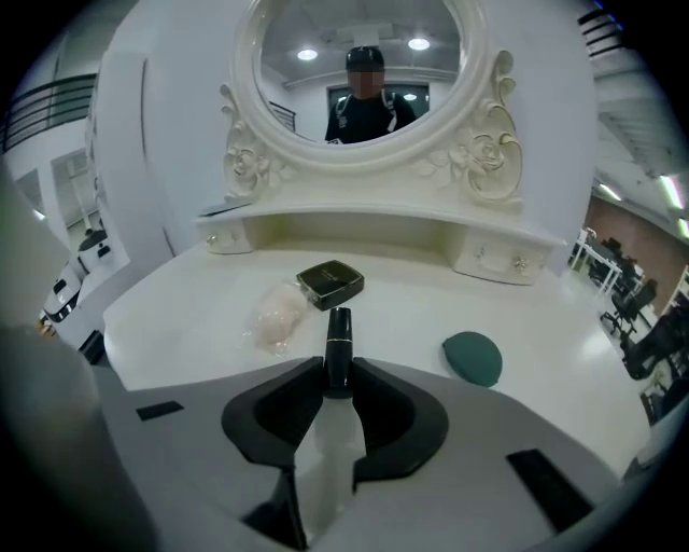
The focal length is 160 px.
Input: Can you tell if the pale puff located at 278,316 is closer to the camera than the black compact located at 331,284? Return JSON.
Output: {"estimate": true}
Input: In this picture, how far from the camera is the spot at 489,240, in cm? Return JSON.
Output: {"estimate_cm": 17.8}
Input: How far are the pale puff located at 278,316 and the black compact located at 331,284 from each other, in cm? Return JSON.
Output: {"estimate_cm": 7.1}
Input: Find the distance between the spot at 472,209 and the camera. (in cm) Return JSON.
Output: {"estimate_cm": 22.6}
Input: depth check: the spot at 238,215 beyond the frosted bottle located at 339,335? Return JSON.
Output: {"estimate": true}
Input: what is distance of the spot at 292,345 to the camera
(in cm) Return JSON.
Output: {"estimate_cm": 14.0}
